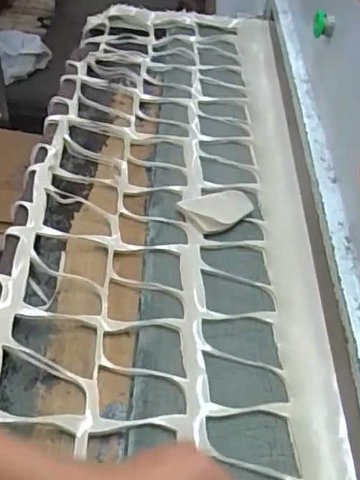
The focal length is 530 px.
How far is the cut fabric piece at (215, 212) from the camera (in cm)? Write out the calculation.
Edges: (186, 219), (253, 205)
Real size ≈ 9.9 cm
Apparent size = √((253 − 186)² + (219 − 205)²) = 68 px
Distance from the camera = focal length × real size ÷ apparent size = 530 × 9.9 ÷ 68 = 77.2 cm
